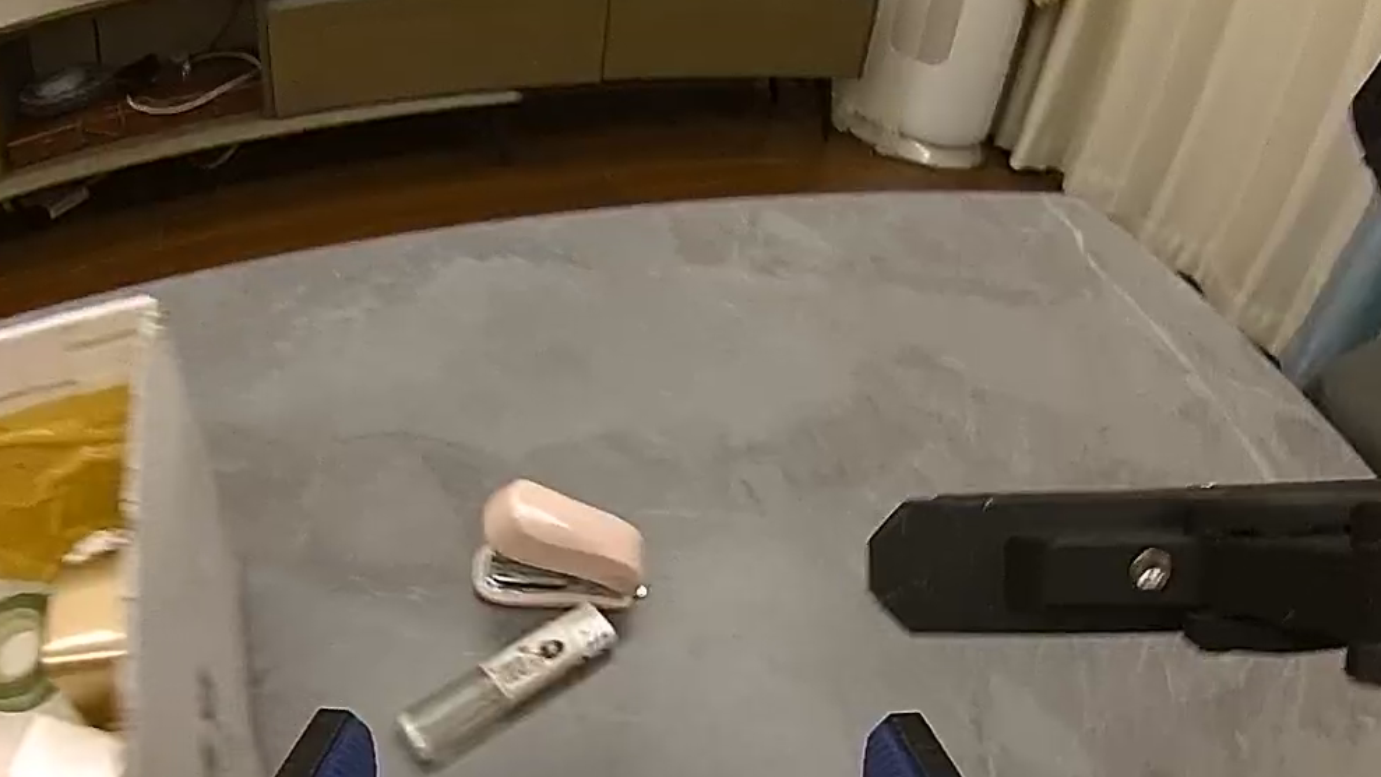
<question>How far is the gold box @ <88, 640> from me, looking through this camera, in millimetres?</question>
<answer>226 mm</answer>
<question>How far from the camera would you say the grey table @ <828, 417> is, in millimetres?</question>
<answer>404 mm</answer>
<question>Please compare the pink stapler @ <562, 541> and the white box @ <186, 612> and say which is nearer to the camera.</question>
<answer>the white box</answer>
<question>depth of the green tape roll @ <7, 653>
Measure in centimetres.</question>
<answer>26.4 cm</answer>
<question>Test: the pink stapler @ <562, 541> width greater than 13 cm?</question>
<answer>no</answer>
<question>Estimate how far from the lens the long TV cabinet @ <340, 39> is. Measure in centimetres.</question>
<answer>116.5 cm</answer>
